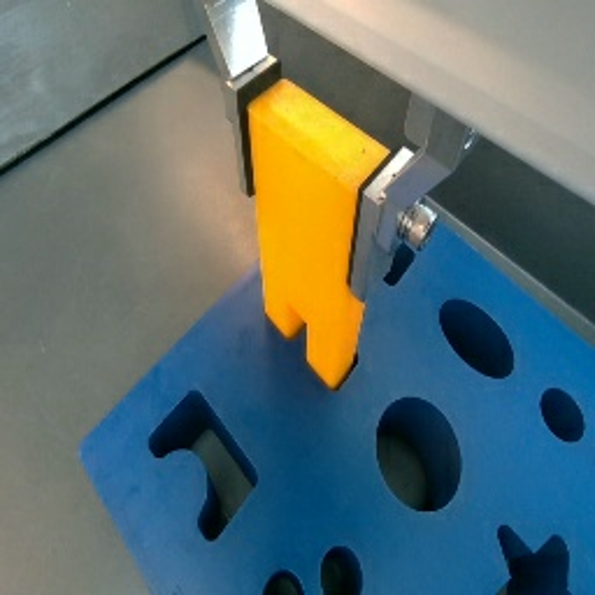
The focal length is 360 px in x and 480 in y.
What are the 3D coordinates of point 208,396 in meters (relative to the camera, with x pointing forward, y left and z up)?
(0.186, 0.043, -0.038)

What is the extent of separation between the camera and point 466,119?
0.070 meters

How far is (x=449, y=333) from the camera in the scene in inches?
9.40

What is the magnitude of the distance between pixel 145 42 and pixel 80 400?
28.9cm

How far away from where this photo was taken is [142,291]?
0.268 meters

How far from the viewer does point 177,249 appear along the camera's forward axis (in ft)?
0.936

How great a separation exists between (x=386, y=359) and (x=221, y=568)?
11.2 cm

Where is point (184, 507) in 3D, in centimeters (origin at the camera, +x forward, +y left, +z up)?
(16.4, 4.8, -7.2)

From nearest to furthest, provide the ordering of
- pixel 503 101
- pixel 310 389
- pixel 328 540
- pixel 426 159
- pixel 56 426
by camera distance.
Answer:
pixel 503 101 → pixel 426 159 → pixel 328 540 → pixel 310 389 → pixel 56 426

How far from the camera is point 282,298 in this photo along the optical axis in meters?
0.183

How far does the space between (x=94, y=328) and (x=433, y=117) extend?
245 mm

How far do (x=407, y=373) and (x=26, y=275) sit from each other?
27.5 cm

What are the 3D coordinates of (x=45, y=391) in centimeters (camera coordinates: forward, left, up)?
(23.4, 16.0, -4.6)

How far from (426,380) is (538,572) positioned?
85 mm

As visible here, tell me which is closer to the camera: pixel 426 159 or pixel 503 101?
pixel 503 101

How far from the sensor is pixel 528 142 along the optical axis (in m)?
0.064

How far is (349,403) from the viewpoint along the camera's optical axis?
7.40 inches

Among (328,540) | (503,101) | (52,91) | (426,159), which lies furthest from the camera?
(52,91)

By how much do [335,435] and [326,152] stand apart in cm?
10.8

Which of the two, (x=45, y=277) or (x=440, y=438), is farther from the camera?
(x=45, y=277)

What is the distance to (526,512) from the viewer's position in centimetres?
16.9

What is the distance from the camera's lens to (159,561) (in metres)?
0.154
